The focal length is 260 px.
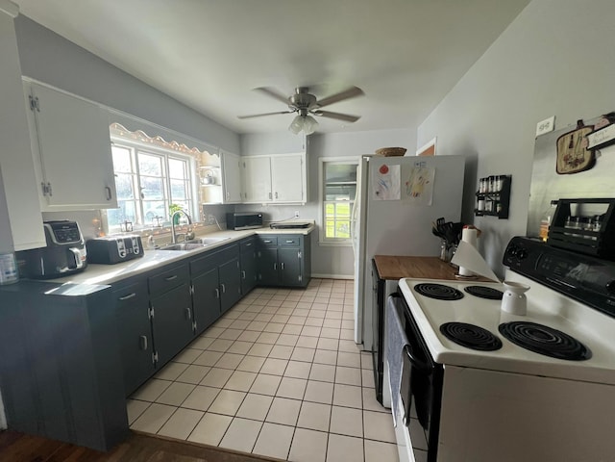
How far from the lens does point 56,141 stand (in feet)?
5.28

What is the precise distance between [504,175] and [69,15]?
2730 mm

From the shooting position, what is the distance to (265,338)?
8.36 ft

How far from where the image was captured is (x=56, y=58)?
5.45 feet

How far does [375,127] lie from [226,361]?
356 cm

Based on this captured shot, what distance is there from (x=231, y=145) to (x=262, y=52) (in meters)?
2.21

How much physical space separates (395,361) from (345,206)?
3.28m

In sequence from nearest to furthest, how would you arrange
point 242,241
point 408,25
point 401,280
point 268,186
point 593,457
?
1. point 593,457
2. point 401,280
3. point 408,25
4. point 242,241
5. point 268,186

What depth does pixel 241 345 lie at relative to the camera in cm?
243

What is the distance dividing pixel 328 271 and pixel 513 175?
3.19 m

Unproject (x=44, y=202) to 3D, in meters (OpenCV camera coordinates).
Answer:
(-1.60, -0.17, 1.56)

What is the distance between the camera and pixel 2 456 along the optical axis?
1399 mm

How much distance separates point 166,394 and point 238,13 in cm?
251

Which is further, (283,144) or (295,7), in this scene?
(283,144)

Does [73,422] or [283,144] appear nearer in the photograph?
[73,422]

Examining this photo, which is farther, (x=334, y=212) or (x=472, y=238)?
(x=334, y=212)

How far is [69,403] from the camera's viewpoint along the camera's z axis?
143 centimetres

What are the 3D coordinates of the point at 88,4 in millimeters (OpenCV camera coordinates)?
(-1188, -1230, 1393)

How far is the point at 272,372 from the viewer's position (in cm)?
204

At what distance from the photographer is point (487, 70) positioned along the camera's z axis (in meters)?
1.80

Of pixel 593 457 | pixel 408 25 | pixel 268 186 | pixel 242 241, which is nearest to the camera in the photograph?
pixel 593 457

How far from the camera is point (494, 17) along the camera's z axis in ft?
4.88

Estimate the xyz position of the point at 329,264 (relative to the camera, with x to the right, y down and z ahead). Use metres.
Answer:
(0.37, 0.57, 4.38)
